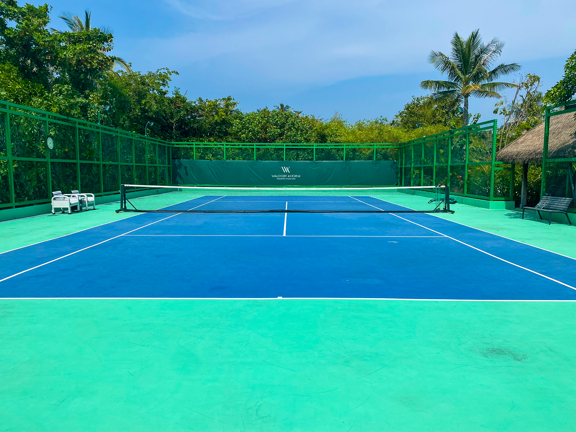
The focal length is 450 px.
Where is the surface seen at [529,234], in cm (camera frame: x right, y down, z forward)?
(605, 48, 1126)

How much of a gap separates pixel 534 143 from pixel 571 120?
59.5 inches

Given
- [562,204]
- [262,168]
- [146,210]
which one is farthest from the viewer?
[262,168]

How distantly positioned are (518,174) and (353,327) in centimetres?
1628

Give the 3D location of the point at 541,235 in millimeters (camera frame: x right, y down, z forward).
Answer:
(6291, 486, 11164)

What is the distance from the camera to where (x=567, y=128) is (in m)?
14.8

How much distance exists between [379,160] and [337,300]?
90.1 feet

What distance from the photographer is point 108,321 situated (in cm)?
489

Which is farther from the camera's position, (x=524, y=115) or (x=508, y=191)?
(x=524, y=115)

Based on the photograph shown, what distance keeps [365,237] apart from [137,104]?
2800cm

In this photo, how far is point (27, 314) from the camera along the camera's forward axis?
5082 mm

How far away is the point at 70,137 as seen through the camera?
17.5 m

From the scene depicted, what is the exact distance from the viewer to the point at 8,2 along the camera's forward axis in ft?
82.6

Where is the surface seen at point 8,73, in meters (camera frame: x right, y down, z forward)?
(-14.38, -7.33, 23.12)

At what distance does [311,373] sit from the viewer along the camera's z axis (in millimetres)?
3664

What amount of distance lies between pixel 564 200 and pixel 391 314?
429 inches

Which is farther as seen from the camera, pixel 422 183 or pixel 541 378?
pixel 422 183

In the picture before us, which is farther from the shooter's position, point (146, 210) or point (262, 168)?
point (262, 168)

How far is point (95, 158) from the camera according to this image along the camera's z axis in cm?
1952

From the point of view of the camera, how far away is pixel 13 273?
7.11m

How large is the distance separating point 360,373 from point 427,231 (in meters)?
8.86

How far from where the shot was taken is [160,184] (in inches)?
1131

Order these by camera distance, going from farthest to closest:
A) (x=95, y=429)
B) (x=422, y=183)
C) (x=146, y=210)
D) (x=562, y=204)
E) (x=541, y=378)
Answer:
(x=422, y=183), (x=146, y=210), (x=562, y=204), (x=541, y=378), (x=95, y=429)
